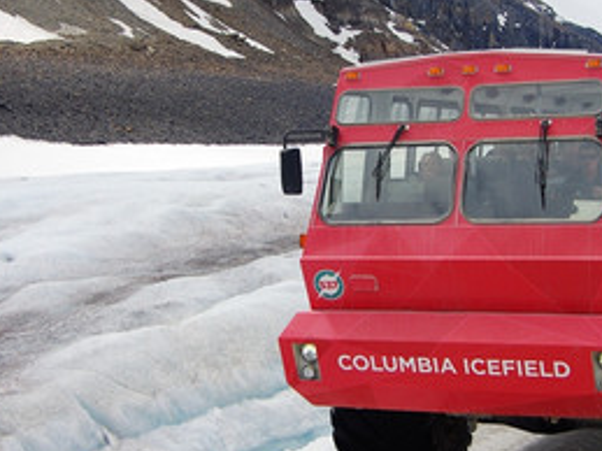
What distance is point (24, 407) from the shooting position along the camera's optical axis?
24.5ft

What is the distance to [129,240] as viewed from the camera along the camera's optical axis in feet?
41.7

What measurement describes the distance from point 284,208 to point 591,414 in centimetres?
1066

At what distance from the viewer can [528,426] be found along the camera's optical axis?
20.5ft

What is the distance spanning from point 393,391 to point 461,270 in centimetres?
74

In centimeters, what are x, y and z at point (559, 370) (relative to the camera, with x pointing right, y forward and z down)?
(128, 539, 72)

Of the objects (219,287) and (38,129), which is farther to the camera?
(38,129)

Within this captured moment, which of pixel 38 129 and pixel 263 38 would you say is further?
pixel 263 38

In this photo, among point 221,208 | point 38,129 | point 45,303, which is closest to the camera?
point 45,303

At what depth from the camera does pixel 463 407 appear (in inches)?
226

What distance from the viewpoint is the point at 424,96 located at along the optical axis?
20.7ft

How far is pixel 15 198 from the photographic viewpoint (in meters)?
14.3

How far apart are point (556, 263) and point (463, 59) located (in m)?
1.35

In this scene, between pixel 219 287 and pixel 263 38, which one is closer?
pixel 219 287

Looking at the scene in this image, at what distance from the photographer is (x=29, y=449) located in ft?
23.2

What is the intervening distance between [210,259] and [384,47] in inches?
2480

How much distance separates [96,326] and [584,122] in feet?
16.9

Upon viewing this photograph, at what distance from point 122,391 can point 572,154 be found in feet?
12.8

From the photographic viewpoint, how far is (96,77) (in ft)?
119

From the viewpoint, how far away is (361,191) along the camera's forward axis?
638 centimetres

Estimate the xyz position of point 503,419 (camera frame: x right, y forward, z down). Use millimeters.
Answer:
(1146, 6164, 1097)

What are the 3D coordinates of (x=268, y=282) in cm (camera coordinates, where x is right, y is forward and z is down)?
(-34, 1187, 61)

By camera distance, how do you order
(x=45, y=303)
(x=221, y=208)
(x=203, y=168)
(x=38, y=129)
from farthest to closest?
(x=38, y=129) > (x=203, y=168) > (x=221, y=208) > (x=45, y=303)
